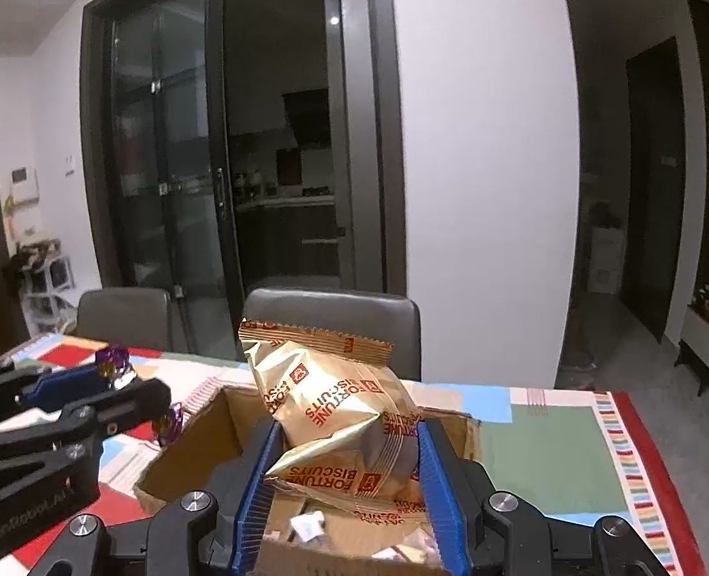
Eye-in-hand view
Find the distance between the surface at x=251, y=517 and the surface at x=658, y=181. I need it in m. Approximately 3.152 m.
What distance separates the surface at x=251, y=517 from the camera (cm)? Approximately 7.2 cm.
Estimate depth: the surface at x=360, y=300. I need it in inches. Approximately 28.4 in.
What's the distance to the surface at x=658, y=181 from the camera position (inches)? Approximately 84.2 in.
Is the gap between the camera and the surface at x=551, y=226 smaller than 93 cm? No.
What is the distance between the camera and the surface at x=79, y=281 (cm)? Approximately 182.3 cm.
